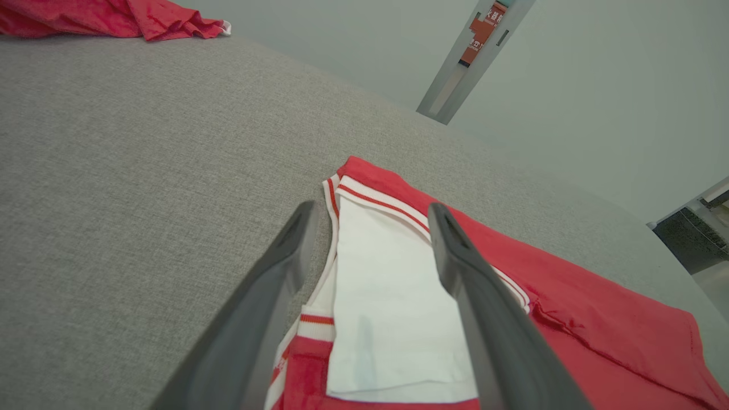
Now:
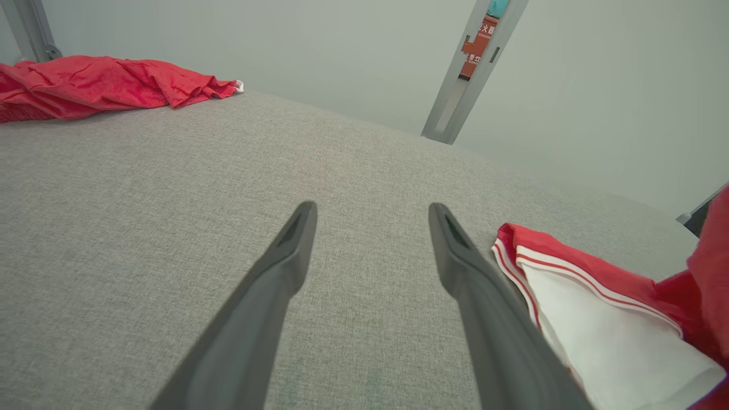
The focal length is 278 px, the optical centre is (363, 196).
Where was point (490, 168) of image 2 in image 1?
[486, 154]
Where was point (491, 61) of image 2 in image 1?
[498, 44]
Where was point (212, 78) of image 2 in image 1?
[195, 14]
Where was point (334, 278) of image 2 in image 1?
[321, 253]
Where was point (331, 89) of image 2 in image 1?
[326, 50]
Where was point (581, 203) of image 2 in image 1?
[569, 201]
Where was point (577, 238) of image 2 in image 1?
[565, 235]
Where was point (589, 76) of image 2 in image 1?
[591, 75]
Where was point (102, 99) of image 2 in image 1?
[61, 18]
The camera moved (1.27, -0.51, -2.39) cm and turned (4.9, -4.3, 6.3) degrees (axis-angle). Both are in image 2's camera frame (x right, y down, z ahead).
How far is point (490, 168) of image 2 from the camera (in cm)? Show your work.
Same point in image 1: (486, 154)
Lens distortion: small
Without the rotation = (486, 154) rotated by (-4.9, 4.3, -6.3) degrees = (506, 162)
Disparity in x = 506 - 490 = 16 px
Pixels from centre = 506 - 363 = 143 px
Depth = (focal length * move right - pixels from centre * move ahead) / disparity = (278 * 1.27 - 143 * (-2.39)) / 16 = (353.06 - (-341.77)) / 16 = 694.83 / 16 = 43.4 cm
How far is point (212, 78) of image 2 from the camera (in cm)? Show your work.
Same point in image 1: (195, 14)
Lens distortion: small
Without the rotation = (195, 14) rotated by (-4.9, 4.3, -6.3) degrees = (213, 69)
Disparity in y = 69 - 78 = -9 px, too small to triangulate
Depth by eye ≈ 37.4 cm
